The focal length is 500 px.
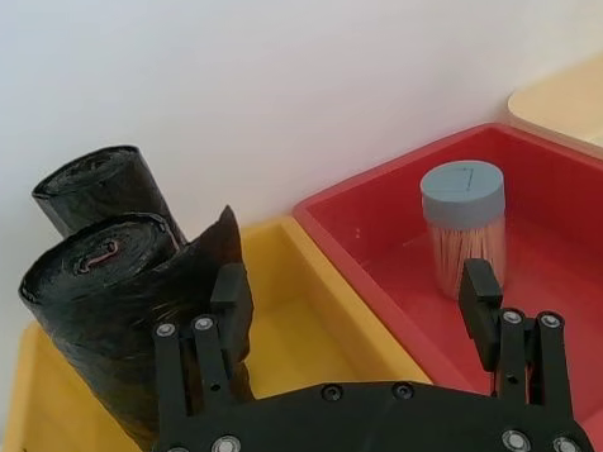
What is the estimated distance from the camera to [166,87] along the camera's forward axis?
300 millimetres

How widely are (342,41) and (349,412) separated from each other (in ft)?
0.93

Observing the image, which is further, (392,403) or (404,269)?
(404,269)

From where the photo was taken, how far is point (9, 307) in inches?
12.79

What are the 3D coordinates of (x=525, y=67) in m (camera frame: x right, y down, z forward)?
(0.192, -0.136, 0.414)

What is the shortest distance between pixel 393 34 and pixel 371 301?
202 millimetres

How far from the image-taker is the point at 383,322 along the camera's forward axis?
9.63 inches

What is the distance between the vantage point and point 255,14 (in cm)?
30.8

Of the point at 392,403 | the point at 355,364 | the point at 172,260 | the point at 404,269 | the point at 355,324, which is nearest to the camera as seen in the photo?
the point at 392,403

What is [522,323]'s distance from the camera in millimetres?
143

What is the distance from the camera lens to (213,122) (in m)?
0.32

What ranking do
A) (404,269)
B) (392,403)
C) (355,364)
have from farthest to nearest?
(404,269), (355,364), (392,403)

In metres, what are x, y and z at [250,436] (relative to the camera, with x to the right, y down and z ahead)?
(-0.011, 0.045, 0.108)

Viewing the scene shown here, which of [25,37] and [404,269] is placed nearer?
[25,37]

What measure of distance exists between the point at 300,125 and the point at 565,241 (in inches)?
8.41

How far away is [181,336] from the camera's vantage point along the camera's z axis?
0.493 feet

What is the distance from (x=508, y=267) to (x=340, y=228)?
4.94 inches

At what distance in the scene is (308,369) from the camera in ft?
1.06

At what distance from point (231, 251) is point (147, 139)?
0.16m

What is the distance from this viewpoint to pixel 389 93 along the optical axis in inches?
14.39

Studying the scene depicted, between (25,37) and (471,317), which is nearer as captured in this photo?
(471,317)

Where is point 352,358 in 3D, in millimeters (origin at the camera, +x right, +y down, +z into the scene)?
(31, 80, 299)

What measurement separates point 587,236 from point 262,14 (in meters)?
0.27
